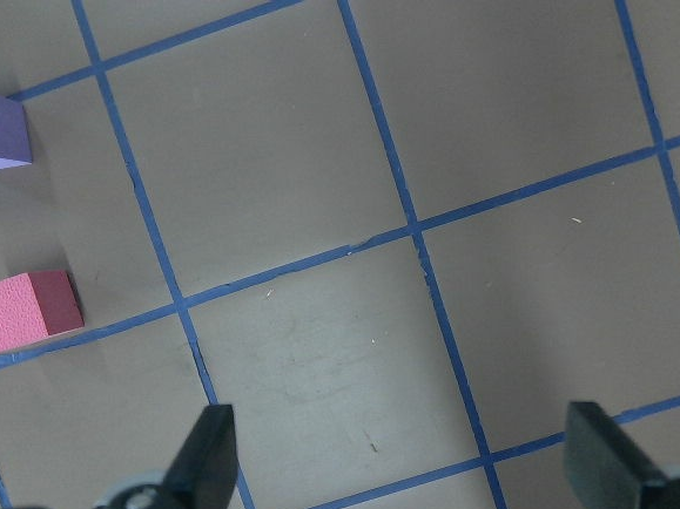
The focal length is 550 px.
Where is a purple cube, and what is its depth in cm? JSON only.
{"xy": [2, 146], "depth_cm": 49.2}
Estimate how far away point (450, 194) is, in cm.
51.9
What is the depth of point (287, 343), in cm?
53.5
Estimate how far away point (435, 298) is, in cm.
52.7
